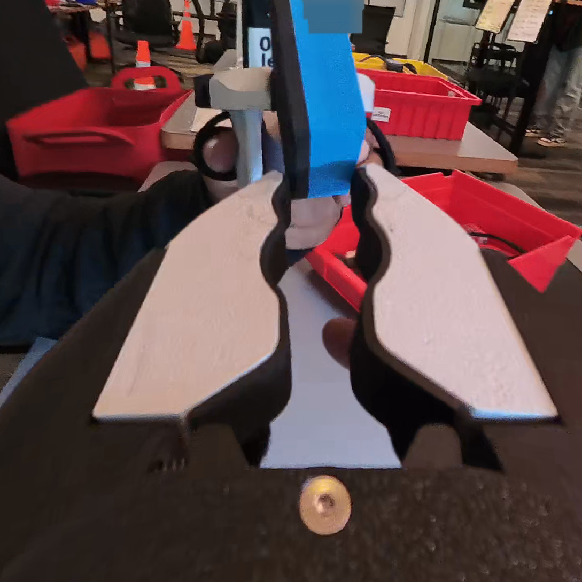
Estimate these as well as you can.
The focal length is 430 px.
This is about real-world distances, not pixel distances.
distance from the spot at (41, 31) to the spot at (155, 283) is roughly 1293 mm
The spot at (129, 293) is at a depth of 88 mm.
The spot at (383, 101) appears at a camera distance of 869 mm.
